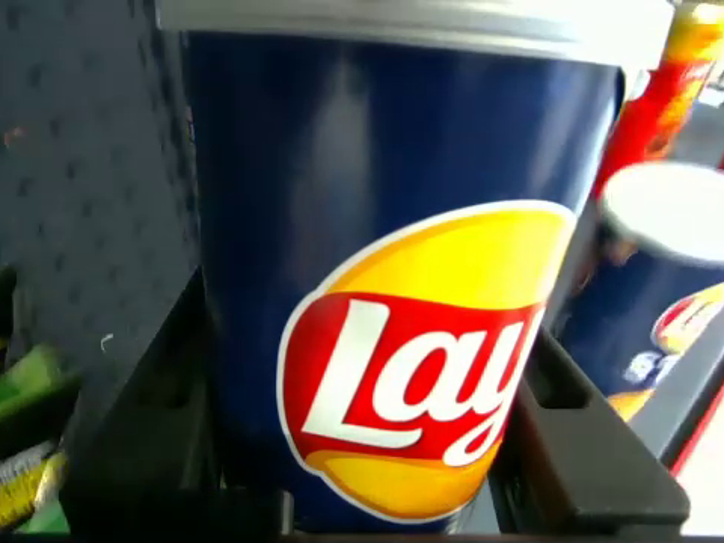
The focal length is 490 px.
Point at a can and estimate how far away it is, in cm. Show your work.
Location: (696, 223)
Edges: (603, 228), (710, 318)
Apparent size = √((710 − 603)² + (318 − 228)²) = 140 px
Physical size ≈ 6.6 cm
Distance = focal length × physical size / apparent size = 490 × 6.6 / 140 = 23.1 cm
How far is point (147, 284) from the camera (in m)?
0.322
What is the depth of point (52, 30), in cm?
22.4
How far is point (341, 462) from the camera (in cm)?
6.5
